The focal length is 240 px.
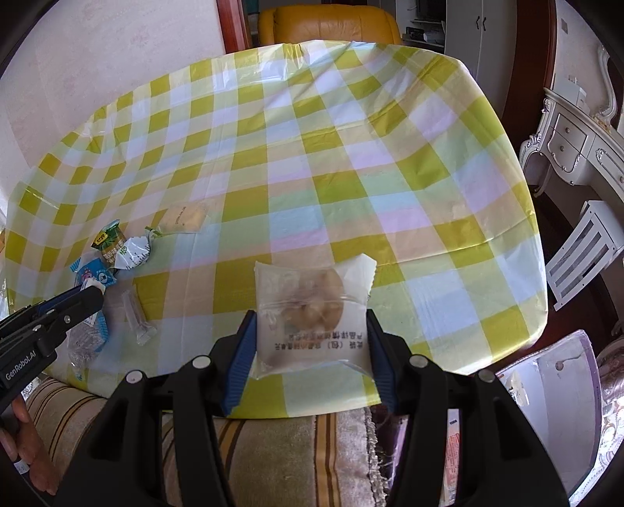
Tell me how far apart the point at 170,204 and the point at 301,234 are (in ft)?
0.673

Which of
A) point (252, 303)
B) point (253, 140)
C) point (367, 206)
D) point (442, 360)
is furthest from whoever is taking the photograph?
point (253, 140)

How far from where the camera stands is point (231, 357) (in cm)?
7.9

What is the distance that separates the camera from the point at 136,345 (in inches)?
6.87

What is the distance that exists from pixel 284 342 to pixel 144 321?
0.556 feet

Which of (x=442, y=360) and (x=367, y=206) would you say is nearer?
(x=442, y=360)

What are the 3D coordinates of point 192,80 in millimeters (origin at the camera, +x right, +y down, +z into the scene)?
(-277, -411, 397)

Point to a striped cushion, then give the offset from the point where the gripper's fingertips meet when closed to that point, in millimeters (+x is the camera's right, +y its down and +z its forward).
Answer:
(272, 448), offset (-26, 88, -11)

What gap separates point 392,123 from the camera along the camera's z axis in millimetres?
301

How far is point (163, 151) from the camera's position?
15.43 inches

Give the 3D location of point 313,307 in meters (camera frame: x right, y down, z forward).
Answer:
(0.001, 0.022, 0.102)

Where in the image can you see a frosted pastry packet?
(312,307)

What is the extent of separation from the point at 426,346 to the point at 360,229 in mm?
127

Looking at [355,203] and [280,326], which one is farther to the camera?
[355,203]

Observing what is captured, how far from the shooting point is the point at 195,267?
0.223 m

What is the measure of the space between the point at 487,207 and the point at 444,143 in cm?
9.7

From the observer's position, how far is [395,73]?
0.302 m

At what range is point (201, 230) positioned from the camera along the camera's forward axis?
25.3 cm

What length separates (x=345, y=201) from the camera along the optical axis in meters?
0.259
